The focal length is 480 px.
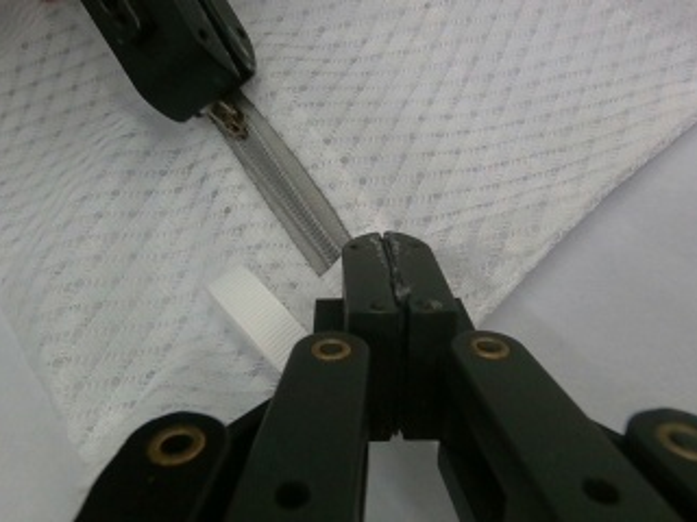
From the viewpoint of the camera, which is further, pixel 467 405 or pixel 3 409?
pixel 3 409

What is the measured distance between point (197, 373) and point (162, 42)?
0.246 ft

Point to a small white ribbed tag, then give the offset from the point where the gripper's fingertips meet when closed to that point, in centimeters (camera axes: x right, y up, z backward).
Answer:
[251,316], offset (-3.0, -0.5, 1.6)

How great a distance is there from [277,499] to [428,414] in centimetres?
3.6

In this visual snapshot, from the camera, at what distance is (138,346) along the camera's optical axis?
0.102m

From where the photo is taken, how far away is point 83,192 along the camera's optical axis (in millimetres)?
130

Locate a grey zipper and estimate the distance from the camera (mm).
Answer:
[288,201], 128 mm

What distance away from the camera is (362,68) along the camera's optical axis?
14.8 cm

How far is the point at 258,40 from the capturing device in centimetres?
16.0

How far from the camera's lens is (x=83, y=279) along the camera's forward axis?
11.2 cm

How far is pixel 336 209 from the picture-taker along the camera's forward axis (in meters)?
0.120

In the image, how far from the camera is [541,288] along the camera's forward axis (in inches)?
4.33

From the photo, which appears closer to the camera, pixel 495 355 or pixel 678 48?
pixel 495 355

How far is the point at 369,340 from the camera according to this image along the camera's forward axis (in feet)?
0.242

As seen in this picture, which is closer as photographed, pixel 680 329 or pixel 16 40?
pixel 680 329

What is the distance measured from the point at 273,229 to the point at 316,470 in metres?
0.085

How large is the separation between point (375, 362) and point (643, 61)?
0.125 meters

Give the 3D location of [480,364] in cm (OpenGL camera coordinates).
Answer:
(1.8, -1.4, -6.4)

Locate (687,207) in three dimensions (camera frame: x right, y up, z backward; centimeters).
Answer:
(8.3, 1.3, -11.4)
